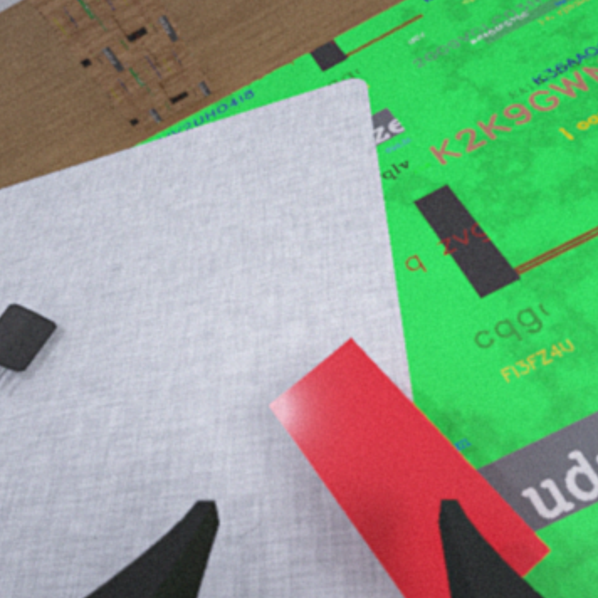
- camera to the block at pixel (x=397, y=479) longer than camera to pixel (x=427, y=217)?
- No
- Depth reading at the plug at pixel (x=10, y=343)? I need it in centimetres. Tell me briefly.
- Approximately 33.0 centimeters.
- Distance of pixel (x=336, y=550) relative to the block at pixel (x=397, y=479)? I need it in centimetres. Tell me briefly.
- My estimate is 6.8 centimeters.
- Can you tell me which is farther away, pixel (x=143, y=197) or pixel (x=69, y=373)? Tell me briefly.
- The more distant is pixel (x=143, y=197).
